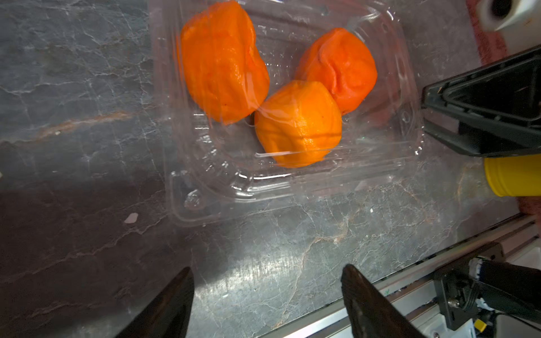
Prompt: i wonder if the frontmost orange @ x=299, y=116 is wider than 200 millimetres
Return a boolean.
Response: false

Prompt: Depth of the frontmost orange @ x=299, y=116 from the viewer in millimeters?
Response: about 141 millimetres

